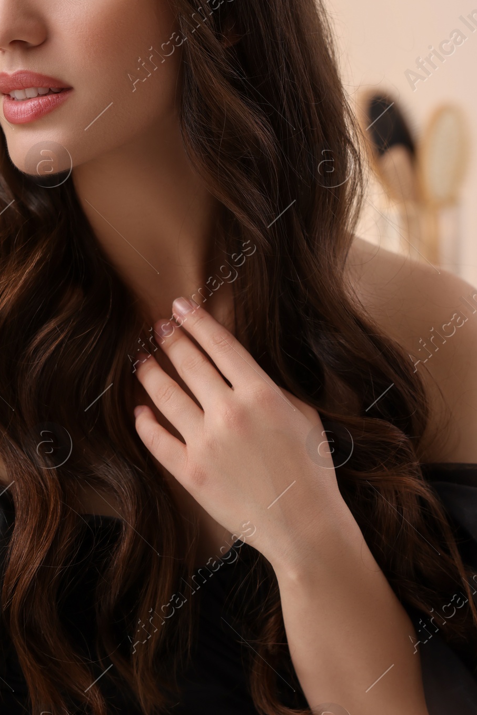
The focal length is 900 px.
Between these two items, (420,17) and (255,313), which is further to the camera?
(420,17)

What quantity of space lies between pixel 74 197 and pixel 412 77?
113 cm

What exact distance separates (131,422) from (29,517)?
13cm

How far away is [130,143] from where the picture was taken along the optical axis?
0.75 meters

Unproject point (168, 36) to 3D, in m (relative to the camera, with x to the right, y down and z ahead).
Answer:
(-0.05, -0.25, 0.69)

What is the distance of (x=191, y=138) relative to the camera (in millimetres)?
723

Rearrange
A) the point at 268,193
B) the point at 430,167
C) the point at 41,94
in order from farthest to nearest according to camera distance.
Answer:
the point at 430,167
the point at 268,193
the point at 41,94

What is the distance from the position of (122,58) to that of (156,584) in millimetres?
418

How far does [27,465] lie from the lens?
72cm

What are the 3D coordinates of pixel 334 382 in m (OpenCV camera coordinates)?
(0.08, 0.02, 0.80)

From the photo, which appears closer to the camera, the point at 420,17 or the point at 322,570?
the point at 322,570

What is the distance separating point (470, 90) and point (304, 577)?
129 centimetres

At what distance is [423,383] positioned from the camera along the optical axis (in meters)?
0.86

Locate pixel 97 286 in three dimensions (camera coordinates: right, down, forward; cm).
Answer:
(-13, -6, 80)

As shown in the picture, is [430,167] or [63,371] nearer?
[63,371]

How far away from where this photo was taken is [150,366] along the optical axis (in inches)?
27.5

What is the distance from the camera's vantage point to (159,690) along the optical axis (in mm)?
746

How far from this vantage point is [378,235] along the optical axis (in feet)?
4.93

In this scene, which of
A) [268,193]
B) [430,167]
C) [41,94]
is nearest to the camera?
[41,94]

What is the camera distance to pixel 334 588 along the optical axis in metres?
0.68

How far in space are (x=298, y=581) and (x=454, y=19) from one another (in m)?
1.33

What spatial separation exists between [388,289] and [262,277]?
18 centimetres

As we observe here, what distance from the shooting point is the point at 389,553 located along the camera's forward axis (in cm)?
78
